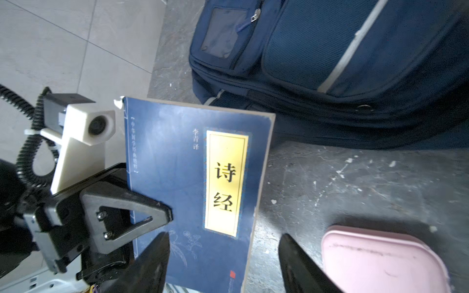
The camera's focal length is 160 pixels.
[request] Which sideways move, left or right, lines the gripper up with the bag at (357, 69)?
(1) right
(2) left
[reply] (1) right
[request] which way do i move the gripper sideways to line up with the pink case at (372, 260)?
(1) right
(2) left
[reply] (1) right
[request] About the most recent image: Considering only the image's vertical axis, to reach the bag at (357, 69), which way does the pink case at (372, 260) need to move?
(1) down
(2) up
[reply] (2) up
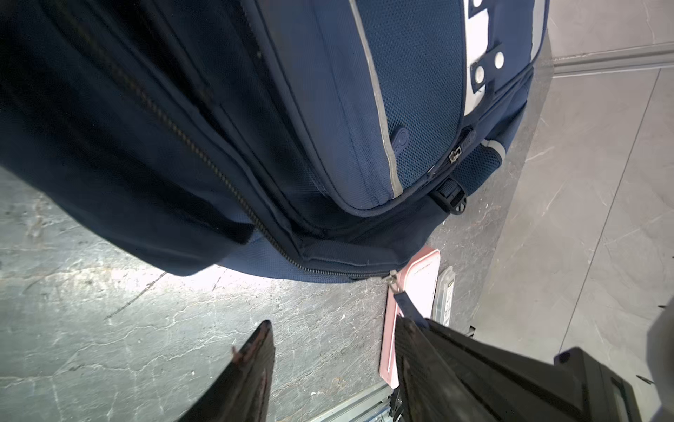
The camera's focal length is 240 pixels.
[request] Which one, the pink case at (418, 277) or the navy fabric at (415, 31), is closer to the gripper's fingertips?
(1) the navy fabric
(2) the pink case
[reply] (1) the navy fabric
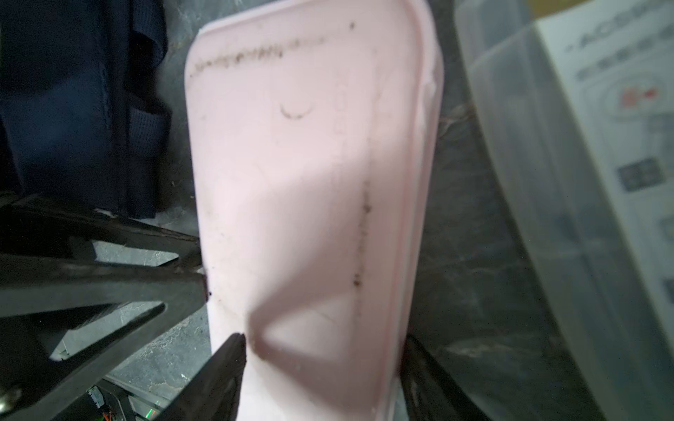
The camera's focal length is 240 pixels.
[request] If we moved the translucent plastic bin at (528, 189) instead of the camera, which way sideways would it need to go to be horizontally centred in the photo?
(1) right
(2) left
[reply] (2) left
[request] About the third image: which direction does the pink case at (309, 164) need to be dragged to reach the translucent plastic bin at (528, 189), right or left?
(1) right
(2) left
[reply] (1) right
